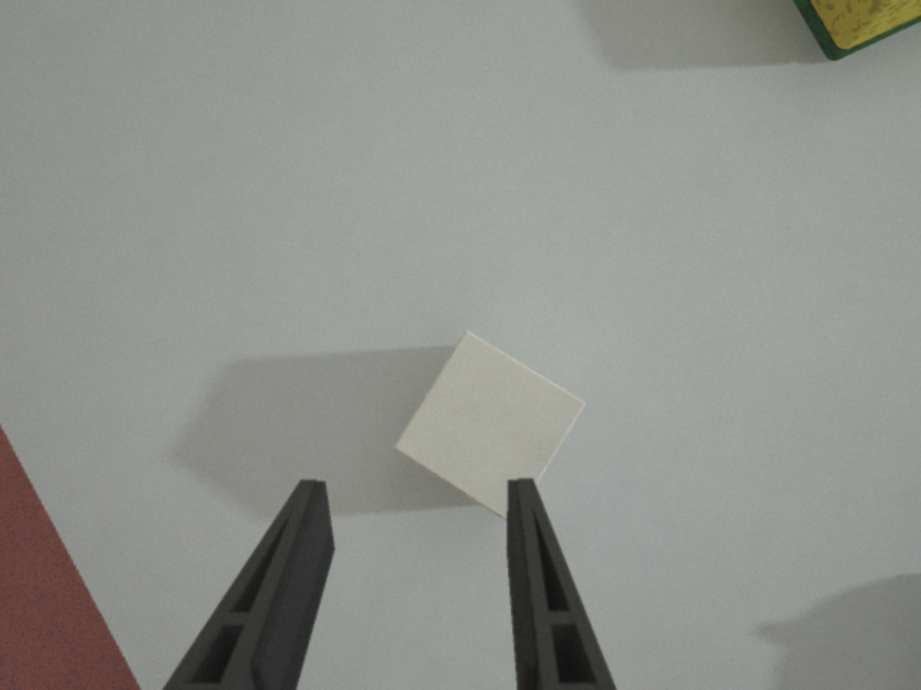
**How much does the wrist need to advance for the fingertips to be even with the cube at column 488, row 423? In cm, please.**
5.8 centimetres.

**fingertips to pixel column 281, row 321, forward component along the tool axis only? In cm, please.**
11.6 centimetres.

**fingertips to pixel column 708, row 259, full move in tool frame pls
In cm, please.**
Right 9.2 centimetres, then up 1.2 centimetres, then forward 11.7 centimetres.

**Gripper pointing at pixel column 281, row 321 with under 2.7 centimetres of offset from its axis?**
No.

**The cube at column 488, row 423 sits on which side of the fingers, left or right?**
Right.

